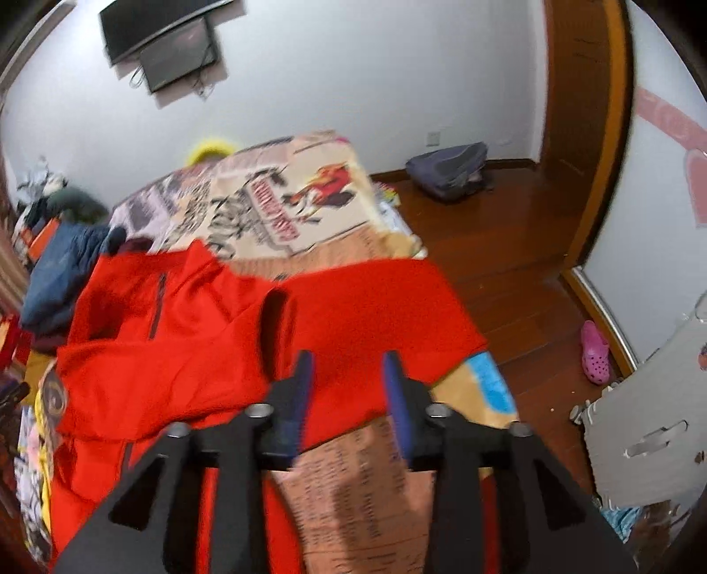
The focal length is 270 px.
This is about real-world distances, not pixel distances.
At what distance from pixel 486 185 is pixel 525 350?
3.386ft

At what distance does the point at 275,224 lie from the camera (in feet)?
1.676

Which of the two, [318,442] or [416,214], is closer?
[318,442]

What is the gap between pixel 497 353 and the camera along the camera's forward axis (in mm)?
781

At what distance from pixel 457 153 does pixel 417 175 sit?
256mm

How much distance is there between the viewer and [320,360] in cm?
22.2

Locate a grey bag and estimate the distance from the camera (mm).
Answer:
(451,170), 1213 mm

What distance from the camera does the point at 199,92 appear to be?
3.143ft

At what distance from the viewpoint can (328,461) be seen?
160 mm

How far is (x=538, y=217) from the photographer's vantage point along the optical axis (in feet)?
3.864

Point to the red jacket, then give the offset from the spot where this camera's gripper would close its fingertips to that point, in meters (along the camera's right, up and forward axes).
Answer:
(186, 336), offset (-0.207, -0.021, 0.179)

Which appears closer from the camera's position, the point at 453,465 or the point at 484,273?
the point at 453,465

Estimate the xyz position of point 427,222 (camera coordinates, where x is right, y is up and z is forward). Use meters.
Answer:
(0.400, 0.338, 1.253)

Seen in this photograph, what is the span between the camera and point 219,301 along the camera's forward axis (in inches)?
13.28

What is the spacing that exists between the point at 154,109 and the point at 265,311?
1513 mm

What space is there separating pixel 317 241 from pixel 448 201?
1119mm

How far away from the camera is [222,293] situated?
349 millimetres

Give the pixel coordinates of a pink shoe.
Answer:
[594,351]

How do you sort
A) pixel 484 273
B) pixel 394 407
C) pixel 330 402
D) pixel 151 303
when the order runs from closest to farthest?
1. pixel 394 407
2. pixel 330 402
3. pixel 151 303
4. pixel 484 273

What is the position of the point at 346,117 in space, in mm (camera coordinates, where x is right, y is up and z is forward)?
(10, 933, 1241)
